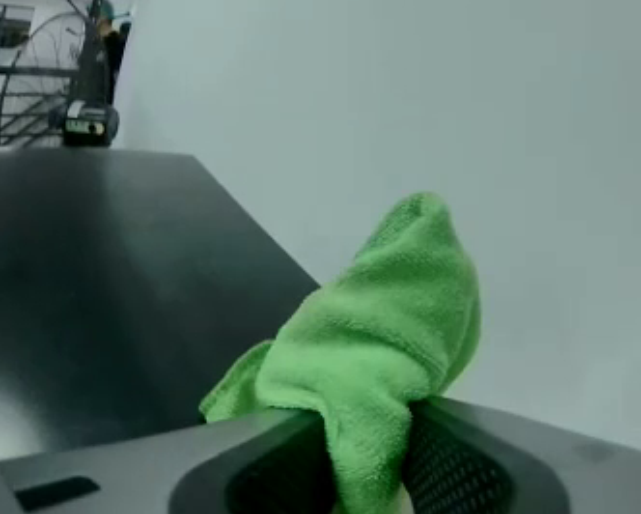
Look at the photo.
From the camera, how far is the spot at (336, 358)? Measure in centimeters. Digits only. 9.5
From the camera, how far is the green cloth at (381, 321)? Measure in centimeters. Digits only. 9.2
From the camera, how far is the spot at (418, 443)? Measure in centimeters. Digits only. 8.6
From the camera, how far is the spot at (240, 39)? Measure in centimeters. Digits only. 66.5
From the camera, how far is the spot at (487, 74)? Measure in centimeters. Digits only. 32.7
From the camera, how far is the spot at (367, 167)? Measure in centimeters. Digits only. 47.7
